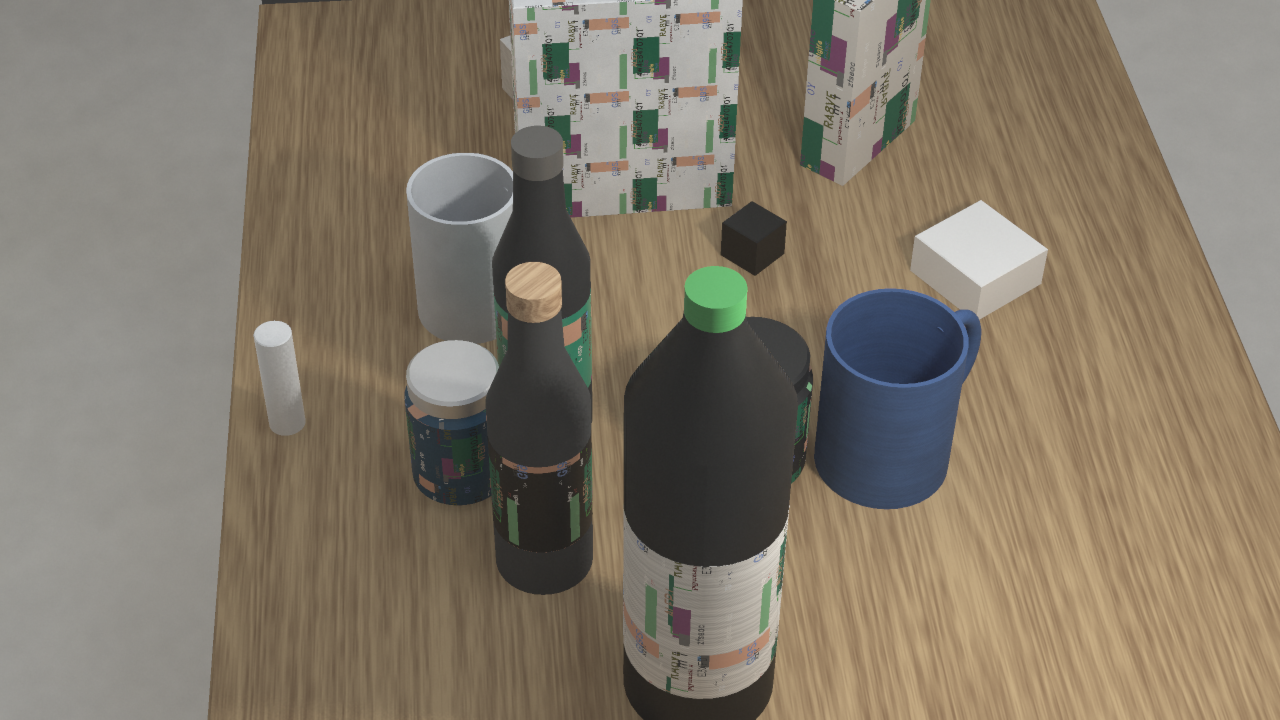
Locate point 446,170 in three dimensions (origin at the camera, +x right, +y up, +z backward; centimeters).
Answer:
(-13.0, 12.7, -136.9)

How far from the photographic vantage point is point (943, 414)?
48.89 inches

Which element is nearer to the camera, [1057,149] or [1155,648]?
[1155,648]

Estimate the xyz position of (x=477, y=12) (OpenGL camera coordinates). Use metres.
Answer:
(-0.132, 0.283, -1.663)

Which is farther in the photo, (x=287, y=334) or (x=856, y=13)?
(x=856, y=13)

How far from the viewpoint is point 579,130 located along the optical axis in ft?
4.682

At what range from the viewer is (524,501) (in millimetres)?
1178

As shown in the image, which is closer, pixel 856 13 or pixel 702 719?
pixel 702 719

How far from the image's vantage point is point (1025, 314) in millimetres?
1415

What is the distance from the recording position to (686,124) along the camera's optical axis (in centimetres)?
143.4

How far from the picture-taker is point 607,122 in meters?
1.425

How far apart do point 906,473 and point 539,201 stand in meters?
0.286

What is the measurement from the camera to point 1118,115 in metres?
1.573

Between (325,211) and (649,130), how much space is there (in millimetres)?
247

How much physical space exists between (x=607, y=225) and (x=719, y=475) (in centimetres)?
50.2

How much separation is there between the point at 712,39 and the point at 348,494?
0.393 m

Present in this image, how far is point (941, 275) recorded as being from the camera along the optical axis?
4.648ft
